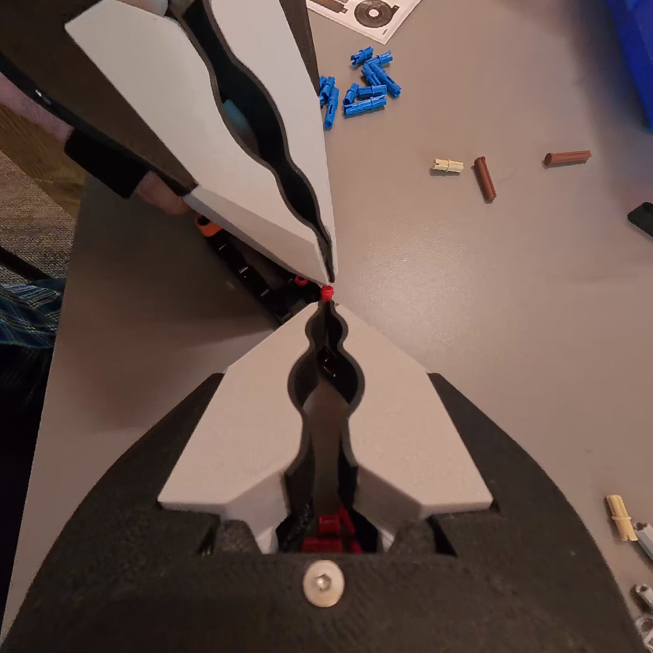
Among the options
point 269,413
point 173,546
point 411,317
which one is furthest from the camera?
point 411,317

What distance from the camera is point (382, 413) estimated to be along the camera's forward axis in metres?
0.081

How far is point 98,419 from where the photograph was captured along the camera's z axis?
0.478 feet

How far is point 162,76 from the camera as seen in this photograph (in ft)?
0.311

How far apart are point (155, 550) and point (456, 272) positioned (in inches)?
6.29

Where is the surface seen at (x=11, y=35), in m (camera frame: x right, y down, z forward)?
(-0.066, -0.061, 0.077)

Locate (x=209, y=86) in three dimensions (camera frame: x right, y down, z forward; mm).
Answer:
(-33, -67, 102)

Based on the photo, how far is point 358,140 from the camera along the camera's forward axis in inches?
7.73

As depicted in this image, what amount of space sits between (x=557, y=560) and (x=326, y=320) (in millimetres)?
94

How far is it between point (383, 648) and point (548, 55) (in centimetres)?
29.9

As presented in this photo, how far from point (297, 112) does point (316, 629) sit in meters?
0.136

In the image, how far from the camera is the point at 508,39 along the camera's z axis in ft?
0.733

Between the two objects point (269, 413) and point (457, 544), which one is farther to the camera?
point (269, 413)

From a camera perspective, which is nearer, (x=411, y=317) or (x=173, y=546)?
(x=173, y=546)

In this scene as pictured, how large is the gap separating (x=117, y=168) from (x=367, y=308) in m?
0.108

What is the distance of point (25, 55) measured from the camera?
0.079 metres

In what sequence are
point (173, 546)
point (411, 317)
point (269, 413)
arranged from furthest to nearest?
point (411, 317), point (269, 413), point (173, 546)

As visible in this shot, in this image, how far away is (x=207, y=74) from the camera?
0.333 ft

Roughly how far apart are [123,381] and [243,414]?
98 mm

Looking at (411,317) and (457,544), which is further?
(411,317)

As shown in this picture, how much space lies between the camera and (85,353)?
0.155m

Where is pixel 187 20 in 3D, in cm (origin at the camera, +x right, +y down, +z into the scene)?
(-4.1, -8.9, 10.8)

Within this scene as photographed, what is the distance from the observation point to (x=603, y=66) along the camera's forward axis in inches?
8.54
